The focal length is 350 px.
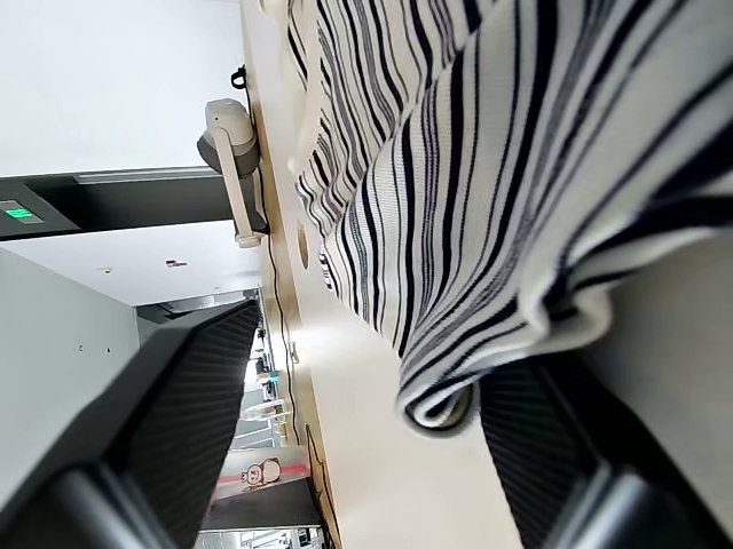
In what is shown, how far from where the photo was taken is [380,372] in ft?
0.596

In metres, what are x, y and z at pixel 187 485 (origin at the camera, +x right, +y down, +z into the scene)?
(-0.034, 0.036, 0.065)

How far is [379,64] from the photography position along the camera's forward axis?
117 millimetres

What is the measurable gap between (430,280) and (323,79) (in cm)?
12.8

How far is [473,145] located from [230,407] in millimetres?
81

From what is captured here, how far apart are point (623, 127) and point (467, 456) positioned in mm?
101

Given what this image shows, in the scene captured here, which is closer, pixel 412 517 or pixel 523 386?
pixel 523 386

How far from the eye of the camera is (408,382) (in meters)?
0.089

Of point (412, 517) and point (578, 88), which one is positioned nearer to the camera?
point (578, 88)

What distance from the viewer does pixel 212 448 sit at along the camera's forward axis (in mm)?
74

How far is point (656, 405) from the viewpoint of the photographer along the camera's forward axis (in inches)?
2.27

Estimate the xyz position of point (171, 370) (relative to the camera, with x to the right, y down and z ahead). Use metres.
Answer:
(-0.035, 0.014, 0.062)

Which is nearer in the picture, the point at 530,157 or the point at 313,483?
the point at 530,157

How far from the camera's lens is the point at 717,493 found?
0.052 metres

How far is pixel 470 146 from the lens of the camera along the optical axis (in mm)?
75

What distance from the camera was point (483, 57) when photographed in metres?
0.066

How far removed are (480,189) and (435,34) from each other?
0.156ft
